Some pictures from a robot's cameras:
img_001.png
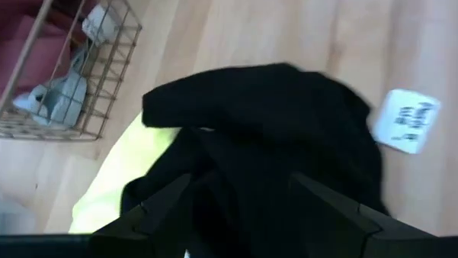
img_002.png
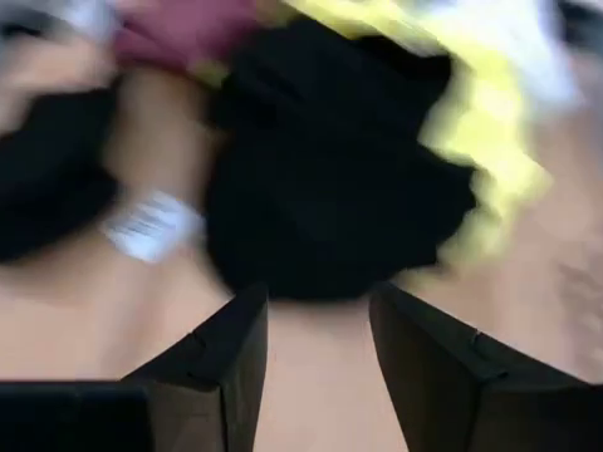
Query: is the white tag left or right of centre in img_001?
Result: Right.
